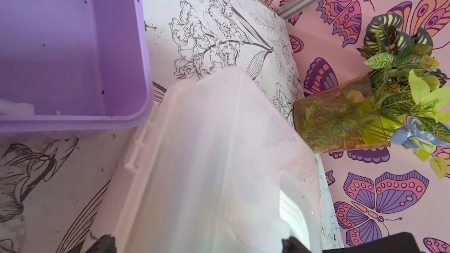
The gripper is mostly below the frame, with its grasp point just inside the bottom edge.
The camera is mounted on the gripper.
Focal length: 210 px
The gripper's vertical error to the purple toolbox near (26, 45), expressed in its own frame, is 7.1 centimeters up.
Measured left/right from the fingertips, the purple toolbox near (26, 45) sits 13.6 centimeters left.
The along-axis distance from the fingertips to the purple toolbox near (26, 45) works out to 11.0 centimeters.
